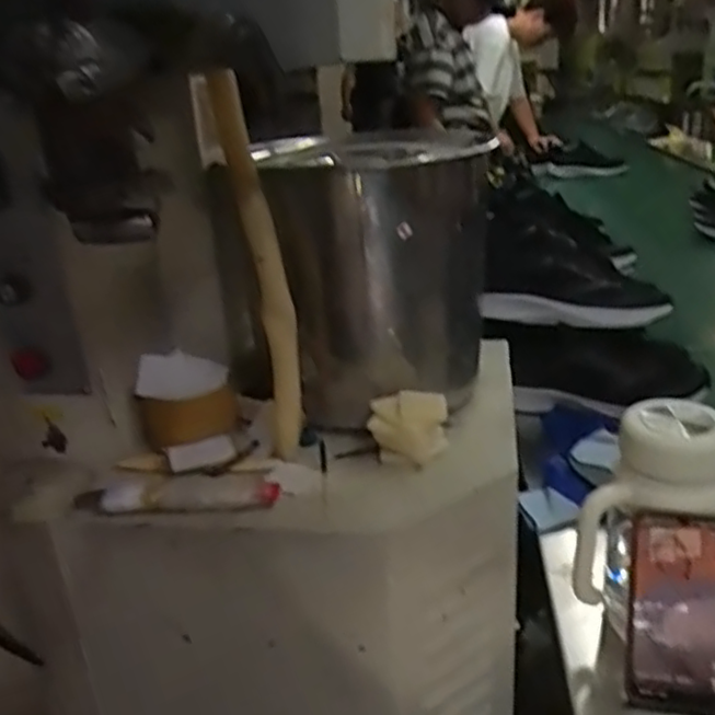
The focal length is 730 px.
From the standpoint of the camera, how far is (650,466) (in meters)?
0.605

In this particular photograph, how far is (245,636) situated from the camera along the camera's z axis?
0.605m

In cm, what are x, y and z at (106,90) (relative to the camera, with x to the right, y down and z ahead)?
(-9.5, -10.1, 27.9)

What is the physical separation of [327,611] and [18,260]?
0.396 meters

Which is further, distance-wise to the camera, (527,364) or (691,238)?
(691,238)

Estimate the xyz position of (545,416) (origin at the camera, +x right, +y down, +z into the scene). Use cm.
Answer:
(27.4, 8.6, 106.6)

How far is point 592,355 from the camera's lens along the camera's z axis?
103.2cm

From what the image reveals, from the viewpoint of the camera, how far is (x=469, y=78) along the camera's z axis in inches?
91.64

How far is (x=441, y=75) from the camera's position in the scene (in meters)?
2.239

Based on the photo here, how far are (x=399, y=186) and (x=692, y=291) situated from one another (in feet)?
5.375

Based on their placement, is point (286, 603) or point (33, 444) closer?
point (286, 603)

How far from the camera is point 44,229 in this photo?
0.621 m

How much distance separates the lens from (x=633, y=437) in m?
0.610

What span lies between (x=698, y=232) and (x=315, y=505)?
1.741 meters

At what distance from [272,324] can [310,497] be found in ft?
0.477

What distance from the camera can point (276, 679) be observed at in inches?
24.52

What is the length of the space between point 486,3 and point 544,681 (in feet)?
6.275

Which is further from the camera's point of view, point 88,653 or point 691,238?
point 691,238

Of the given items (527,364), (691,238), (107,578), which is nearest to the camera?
(107,578)

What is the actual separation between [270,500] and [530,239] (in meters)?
0.773

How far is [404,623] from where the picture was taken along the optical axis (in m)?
0.588

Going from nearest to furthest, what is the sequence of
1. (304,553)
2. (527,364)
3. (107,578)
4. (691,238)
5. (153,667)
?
(304,553), (107,578), (153,667), (527,364), (691,238)

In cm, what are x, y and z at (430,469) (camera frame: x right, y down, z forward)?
(6.2, 9.5, 62.4)
